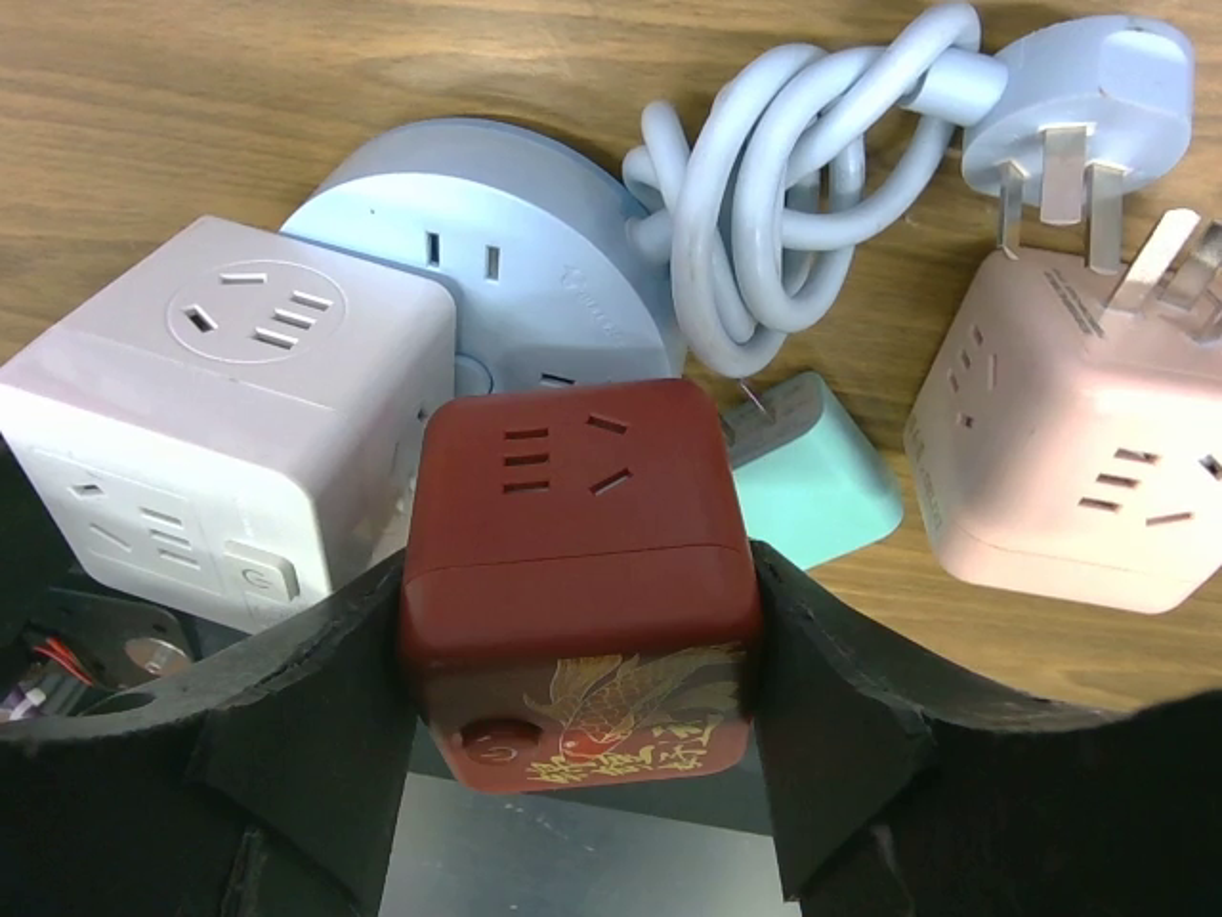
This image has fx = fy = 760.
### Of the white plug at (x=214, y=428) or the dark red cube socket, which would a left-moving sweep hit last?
the white plug

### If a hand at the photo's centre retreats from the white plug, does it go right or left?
right

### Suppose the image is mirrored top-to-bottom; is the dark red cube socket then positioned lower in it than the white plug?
no

